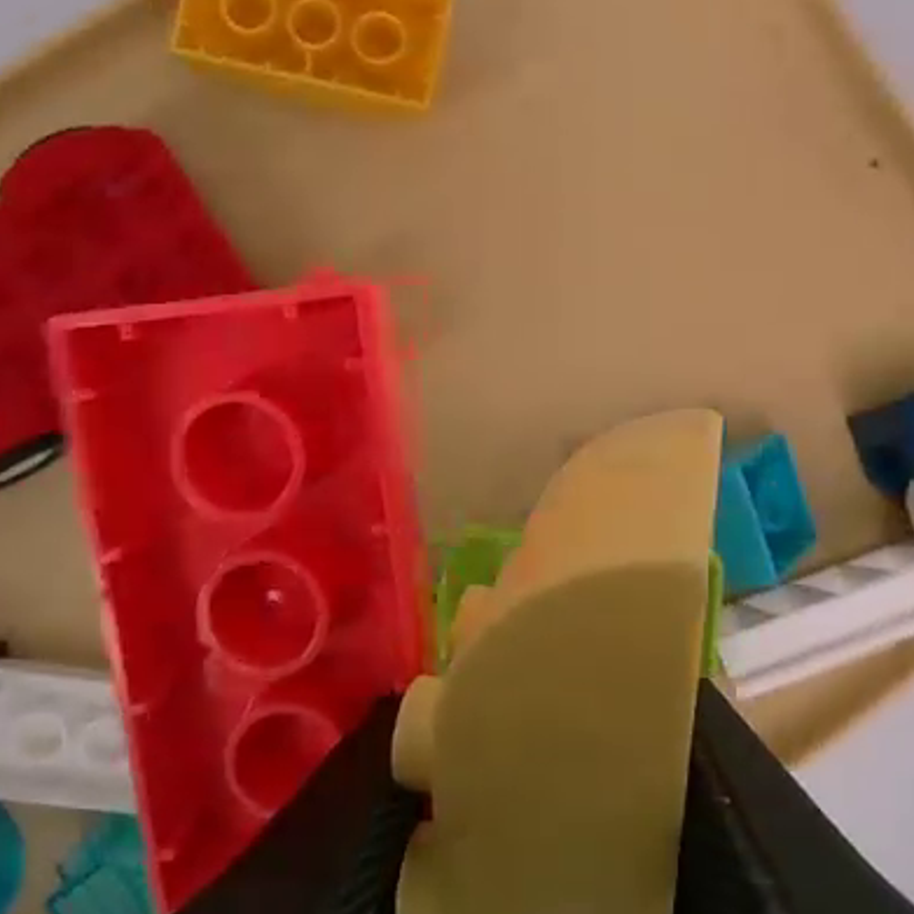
Work out how far left or right the yellow block is from the claw. Measure in inches. Leave out the unit. Use signs: + is right.
Answer:
-2.3
With 10 inches more along my pointing direction, would I still be short of the yellow block? (yes/no)
Answer:
no
